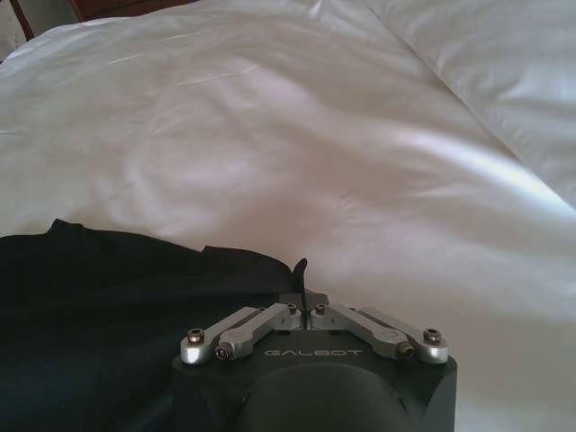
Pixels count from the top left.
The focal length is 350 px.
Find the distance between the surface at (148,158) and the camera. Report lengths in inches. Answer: Somewhere near 17.4 in.
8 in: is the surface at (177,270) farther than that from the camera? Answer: Yes
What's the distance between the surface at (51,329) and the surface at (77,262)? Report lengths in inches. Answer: Straight line: 3.2 in.
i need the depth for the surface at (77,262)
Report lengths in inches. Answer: Estimated at 12.8 in.
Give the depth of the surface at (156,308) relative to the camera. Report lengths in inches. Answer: Its depth is about 10.8 in.
